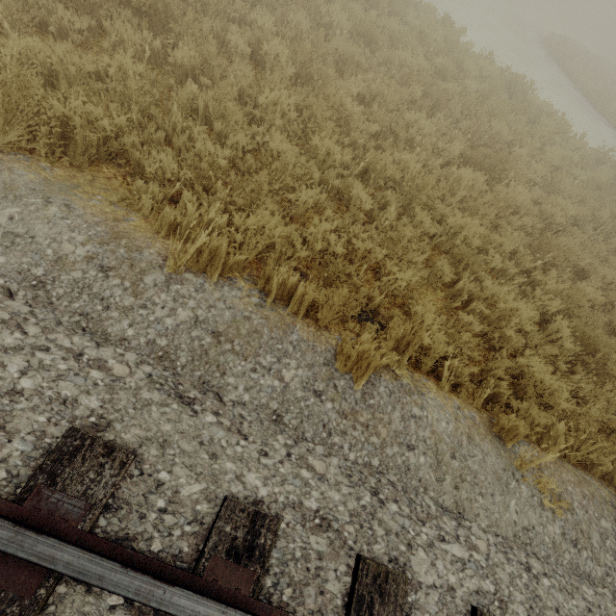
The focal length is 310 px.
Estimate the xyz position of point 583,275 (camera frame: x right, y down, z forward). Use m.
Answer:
(6.07, -0.71, 6.78)

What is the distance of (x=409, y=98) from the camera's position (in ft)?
23.0

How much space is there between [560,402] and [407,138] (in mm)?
5317

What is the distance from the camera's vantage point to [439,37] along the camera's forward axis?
9.41 meters

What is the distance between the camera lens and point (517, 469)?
10.5 feet

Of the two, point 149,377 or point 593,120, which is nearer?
point 149,377

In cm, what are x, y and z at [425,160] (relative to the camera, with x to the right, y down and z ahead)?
(238, -299, 623)

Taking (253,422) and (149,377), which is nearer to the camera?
(149,377)

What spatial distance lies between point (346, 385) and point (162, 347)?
158 cm

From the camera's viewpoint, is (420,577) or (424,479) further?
(424,479)

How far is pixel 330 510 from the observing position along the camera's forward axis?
2.16 meters

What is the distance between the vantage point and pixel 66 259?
236cm

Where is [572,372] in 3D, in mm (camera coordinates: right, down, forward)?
(4309, 1044, 5023)

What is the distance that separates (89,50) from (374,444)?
220 inches

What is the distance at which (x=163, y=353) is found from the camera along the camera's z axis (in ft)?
7.63

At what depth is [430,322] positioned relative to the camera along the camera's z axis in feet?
11.3

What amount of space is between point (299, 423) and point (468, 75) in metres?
11.7

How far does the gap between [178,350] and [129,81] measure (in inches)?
133

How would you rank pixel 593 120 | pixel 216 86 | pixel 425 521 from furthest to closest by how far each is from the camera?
pixel 593 120, pixel 216 86, pixel 425 521

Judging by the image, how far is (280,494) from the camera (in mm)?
2076

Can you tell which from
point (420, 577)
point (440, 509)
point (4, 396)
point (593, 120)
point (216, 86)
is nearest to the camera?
point (4, 396)

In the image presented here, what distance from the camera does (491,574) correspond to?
2420 mm
